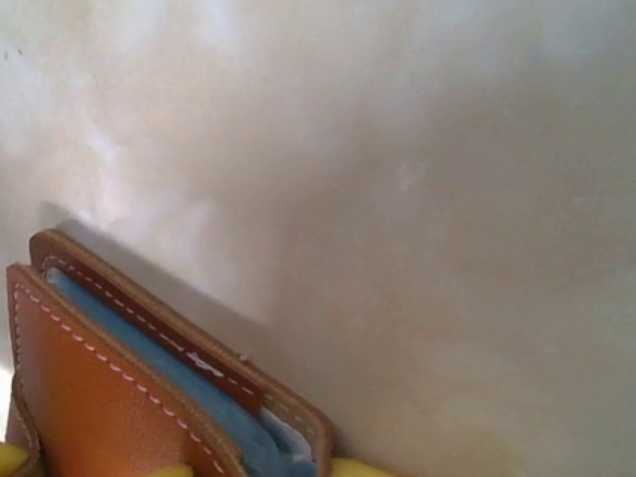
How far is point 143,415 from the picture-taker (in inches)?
3.55

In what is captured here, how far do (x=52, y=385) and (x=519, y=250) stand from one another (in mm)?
88

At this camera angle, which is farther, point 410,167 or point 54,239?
point 54,239

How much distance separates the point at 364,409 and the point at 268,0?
0.183 feet

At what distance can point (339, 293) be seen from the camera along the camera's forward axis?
7.9 cm

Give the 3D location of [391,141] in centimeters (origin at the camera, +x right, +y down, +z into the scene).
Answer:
(0.8, -1.1, 6.7)

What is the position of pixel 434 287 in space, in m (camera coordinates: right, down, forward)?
(0.014, 0.006, 0.071)

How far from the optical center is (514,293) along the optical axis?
6.6 centimetres

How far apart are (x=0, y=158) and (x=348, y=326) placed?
81 mm

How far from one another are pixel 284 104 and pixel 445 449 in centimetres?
5.0

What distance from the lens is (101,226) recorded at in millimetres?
103

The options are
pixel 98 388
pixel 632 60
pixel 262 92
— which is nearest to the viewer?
pixel 632 60

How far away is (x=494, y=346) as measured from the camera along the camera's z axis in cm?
7.0

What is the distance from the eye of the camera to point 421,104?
0.210ft

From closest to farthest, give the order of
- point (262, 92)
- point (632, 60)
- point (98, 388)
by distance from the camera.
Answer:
point (632, 60) → point (262, 92) → point (98, 388)

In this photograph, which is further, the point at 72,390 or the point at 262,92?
the point at 72,390

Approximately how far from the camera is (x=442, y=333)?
0.239 feet

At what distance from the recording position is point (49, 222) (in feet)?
0.367

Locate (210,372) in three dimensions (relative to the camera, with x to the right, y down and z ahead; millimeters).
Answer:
(-18, 22, 94)

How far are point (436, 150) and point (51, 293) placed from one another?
0.242ft

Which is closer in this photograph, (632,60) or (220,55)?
(632,60)

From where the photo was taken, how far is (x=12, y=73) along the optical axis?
101mm
